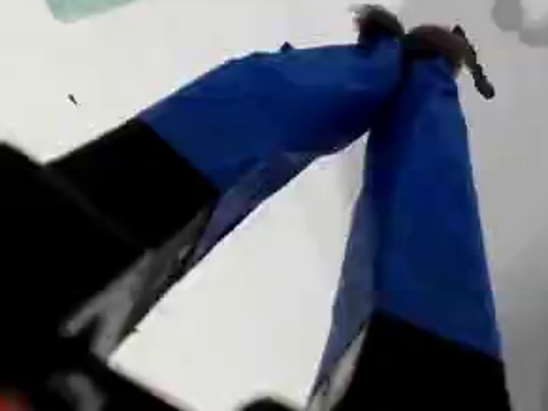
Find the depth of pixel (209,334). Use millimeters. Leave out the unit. 246
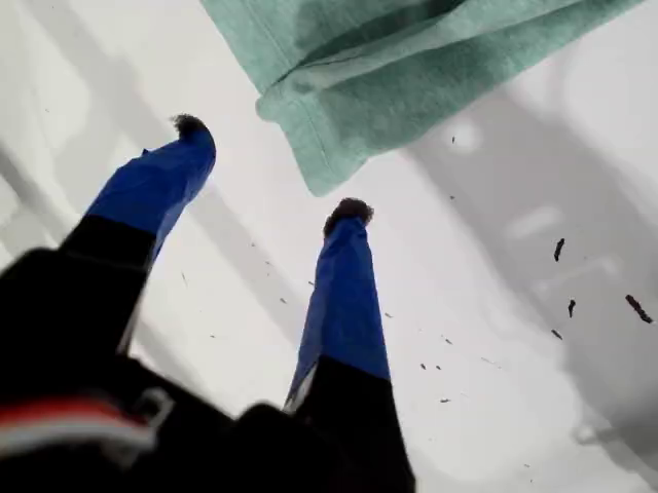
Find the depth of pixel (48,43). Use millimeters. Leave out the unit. 290
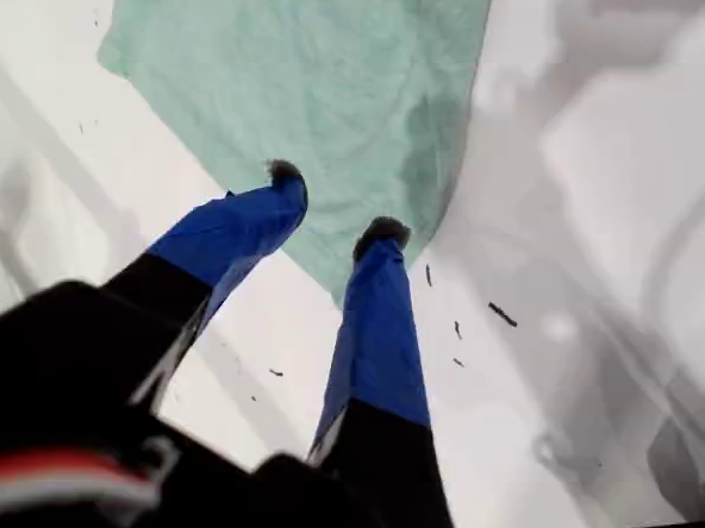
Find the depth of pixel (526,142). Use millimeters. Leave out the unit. 251
